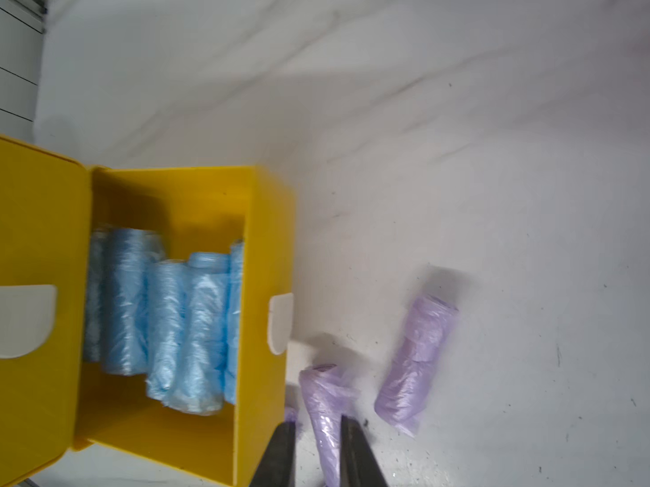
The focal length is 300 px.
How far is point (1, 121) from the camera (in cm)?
48.8
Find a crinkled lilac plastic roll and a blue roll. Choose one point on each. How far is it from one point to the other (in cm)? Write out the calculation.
Crinkled lilac plastic roll: at (399, 404), depth: about 24.8 cm
Blue roll: at (135, 248), depth: about 23.6 cm
Offset across the image: about 24.3 cm
Depth offset = 24.8 - 23.6 = 1.2 cm
Total distance = sqrt(offset across the image^2 + depth offset^2) = sqrt(24.3^2 + 1.2^2) = 24.3 cm
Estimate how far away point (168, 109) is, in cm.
38.8
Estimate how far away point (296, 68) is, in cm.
32.6
